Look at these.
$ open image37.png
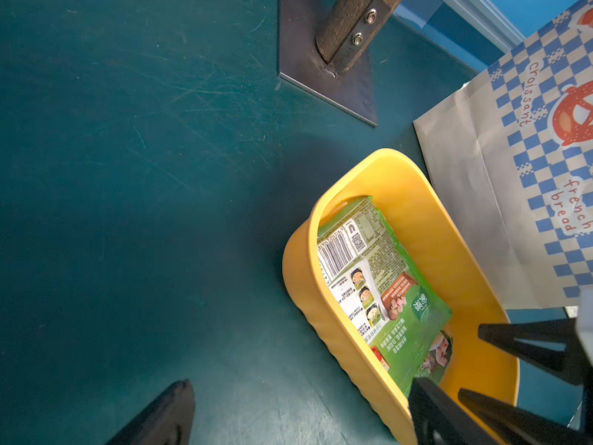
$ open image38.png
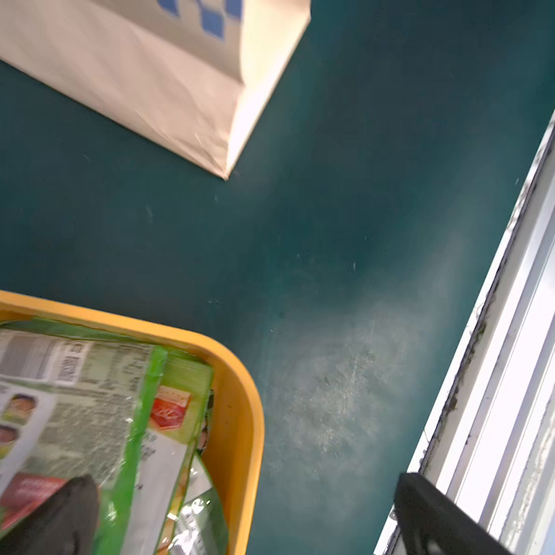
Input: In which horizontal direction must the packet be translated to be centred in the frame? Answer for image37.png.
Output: Left
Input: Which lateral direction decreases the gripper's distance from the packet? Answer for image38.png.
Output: Left
